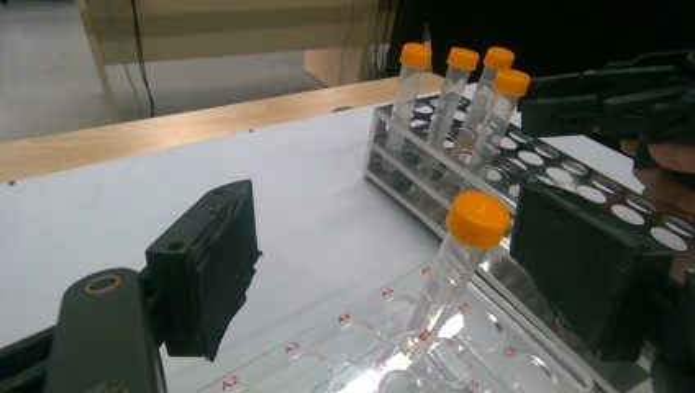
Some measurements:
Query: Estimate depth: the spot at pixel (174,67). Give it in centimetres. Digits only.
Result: 215.8
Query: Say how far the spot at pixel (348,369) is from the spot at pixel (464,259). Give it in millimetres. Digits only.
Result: 60
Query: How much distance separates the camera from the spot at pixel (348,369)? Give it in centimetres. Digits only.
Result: 13.1
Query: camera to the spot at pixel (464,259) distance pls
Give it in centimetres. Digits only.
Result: 13.6
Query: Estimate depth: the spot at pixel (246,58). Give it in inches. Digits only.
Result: 94.9
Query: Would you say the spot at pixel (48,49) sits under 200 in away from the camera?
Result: yes
